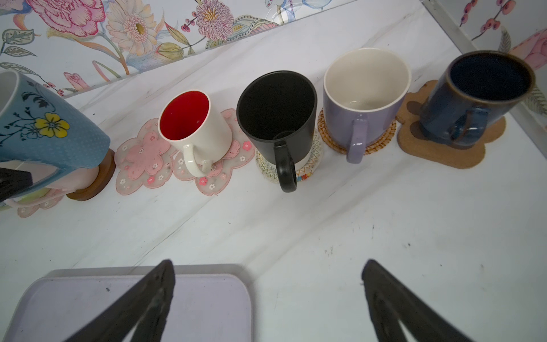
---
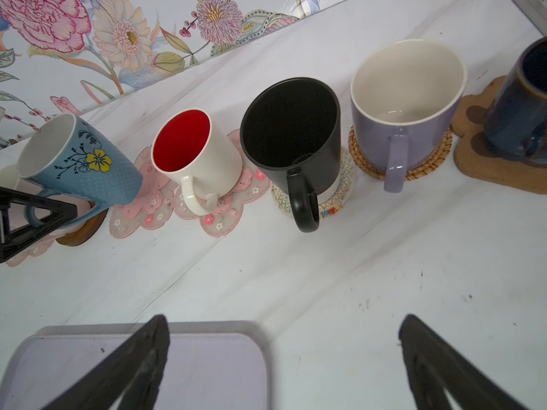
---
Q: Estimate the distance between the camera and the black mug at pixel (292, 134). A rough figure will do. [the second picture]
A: Its depth is about 26 cm.
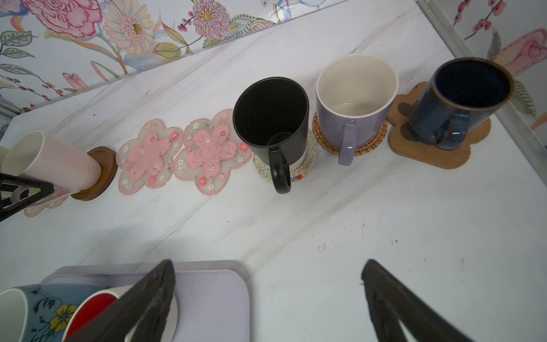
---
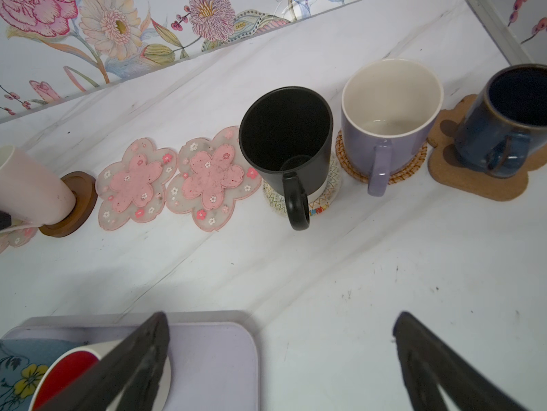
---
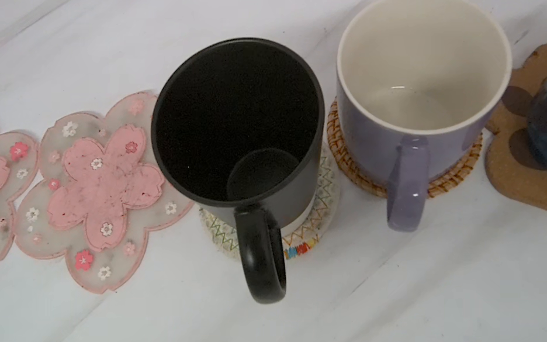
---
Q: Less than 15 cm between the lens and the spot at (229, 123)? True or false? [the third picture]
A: false
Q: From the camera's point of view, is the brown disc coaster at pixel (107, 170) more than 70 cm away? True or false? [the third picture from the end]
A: false
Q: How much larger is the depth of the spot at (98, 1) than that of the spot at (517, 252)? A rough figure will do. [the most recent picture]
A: 15 cm farther.
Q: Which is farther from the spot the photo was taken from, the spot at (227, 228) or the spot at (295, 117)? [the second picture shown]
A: It would be the spot at (227, 228).
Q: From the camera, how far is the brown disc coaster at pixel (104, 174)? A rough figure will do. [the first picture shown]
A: The depth is 37 cm.
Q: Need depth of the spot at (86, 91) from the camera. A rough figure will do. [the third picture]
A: Maybe 58 cm.
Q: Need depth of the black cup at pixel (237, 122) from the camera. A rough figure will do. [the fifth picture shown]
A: Its depth is about 26 cm.
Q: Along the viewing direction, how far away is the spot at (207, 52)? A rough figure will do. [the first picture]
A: 47 cm or so.
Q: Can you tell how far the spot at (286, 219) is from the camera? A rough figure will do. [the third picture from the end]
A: 27 cm from the camera.
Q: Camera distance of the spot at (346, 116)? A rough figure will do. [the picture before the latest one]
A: Estimated at 21 cm.
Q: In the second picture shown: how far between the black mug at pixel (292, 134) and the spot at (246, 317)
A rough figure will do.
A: ~19 cm
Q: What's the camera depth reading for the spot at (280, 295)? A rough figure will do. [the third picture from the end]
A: 24 cm, roughly.
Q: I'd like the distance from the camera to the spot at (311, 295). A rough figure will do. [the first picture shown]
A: It's 22 cm away.
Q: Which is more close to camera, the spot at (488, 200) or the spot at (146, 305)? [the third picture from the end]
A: That would be the spot at (146, 305).
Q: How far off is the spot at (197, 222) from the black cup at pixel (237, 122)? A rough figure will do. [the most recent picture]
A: ~8 cm
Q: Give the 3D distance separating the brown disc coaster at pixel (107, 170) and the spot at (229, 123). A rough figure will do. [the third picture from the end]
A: Straight line: 27 cm.
